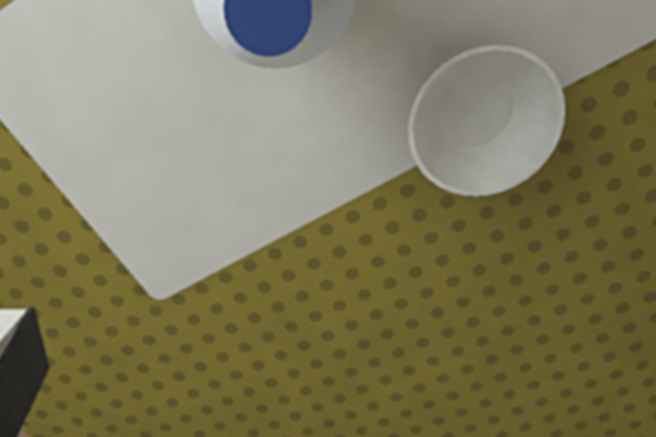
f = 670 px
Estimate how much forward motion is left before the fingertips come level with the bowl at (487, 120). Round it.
Estimated 35 cm.

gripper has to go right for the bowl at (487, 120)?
Yes.

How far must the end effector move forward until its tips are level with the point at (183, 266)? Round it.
The point at (183, 266) is 36 cm ahead.

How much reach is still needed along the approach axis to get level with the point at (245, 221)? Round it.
I'd say 36 cm.

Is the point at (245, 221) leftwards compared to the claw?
Yes.

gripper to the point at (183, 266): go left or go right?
Left, I think.

